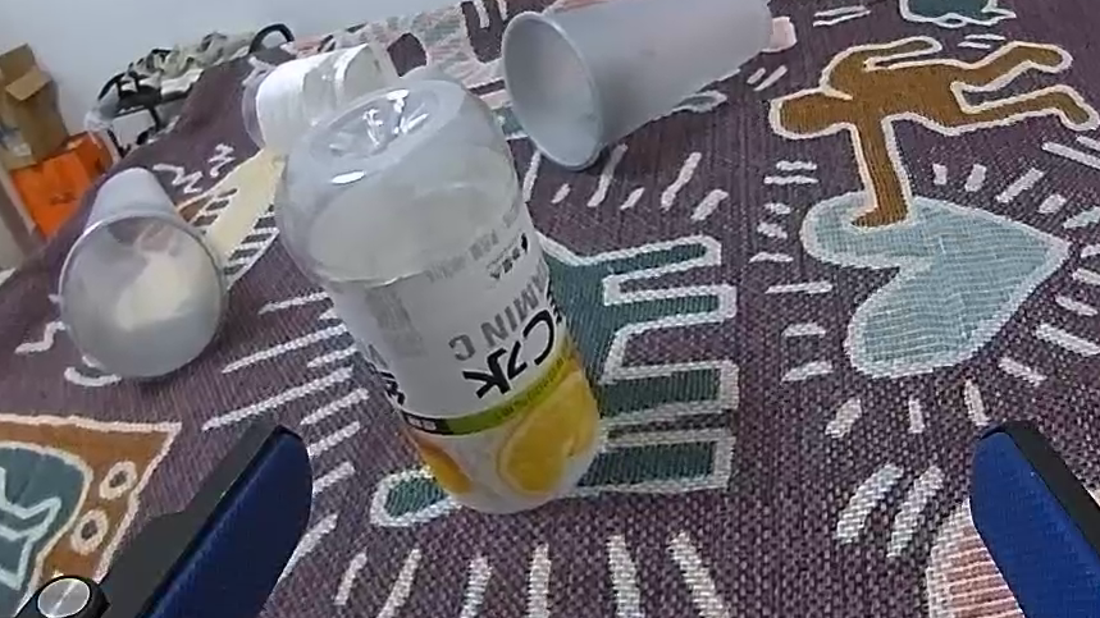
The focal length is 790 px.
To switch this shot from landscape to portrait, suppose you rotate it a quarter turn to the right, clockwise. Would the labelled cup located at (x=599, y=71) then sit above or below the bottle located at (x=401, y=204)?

below

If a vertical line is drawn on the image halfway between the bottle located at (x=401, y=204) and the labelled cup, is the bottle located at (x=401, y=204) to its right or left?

left

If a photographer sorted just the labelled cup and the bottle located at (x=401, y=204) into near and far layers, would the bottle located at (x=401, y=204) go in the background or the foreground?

the foreground

